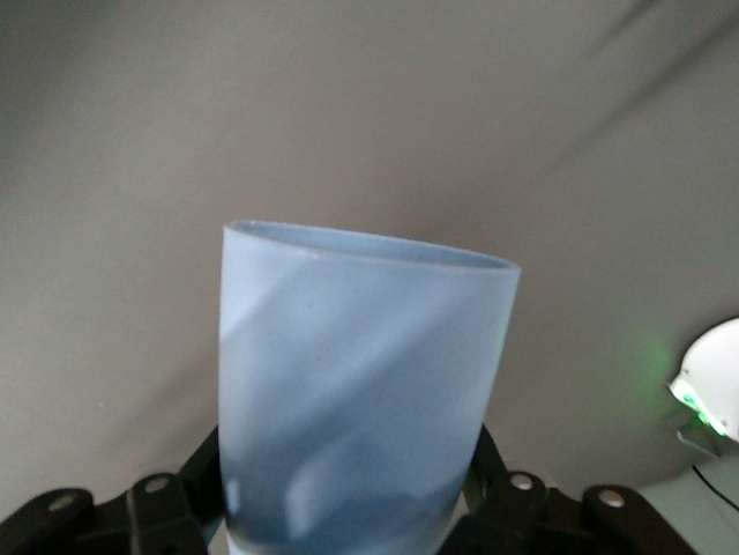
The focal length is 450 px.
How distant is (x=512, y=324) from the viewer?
595mm

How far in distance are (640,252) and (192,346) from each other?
2.013 feet

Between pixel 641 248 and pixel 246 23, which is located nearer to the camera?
pixel 246 23

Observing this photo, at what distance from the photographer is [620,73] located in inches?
16.69

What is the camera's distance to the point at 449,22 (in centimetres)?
41.2

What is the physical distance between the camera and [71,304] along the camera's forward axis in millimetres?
637

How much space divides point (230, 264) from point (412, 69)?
0.398 meters

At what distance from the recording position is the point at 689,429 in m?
0.646

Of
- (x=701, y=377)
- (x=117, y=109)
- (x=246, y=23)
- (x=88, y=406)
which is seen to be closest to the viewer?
(x=246, y=23)

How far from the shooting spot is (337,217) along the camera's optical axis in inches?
20.85

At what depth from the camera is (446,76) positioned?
1.435ft

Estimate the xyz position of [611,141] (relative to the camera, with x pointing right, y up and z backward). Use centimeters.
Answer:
(24.7, 14.2, -45.8)

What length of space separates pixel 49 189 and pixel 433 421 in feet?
2.021

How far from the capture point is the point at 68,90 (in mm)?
473

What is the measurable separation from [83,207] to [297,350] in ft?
1.903

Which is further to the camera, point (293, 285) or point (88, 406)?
point (88, 406)

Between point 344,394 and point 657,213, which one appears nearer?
point 344,394

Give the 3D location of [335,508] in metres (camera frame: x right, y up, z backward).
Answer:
(-0.008, -0.052, -0.101)

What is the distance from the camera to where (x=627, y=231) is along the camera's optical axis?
0.510m

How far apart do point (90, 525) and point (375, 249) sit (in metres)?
0.120

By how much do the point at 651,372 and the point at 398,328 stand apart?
2.181 feet

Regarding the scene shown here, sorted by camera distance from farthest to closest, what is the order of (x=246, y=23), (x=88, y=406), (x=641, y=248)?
(x=88, y=406)
(x=641, y=248)
(x=246, y=23)

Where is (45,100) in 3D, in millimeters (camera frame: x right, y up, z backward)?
(-355, 195, -481)
